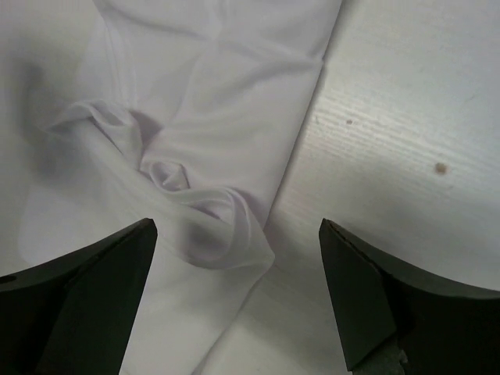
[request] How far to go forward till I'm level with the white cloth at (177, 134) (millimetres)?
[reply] It's 89 mm.
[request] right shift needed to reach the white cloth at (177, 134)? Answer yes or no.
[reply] No
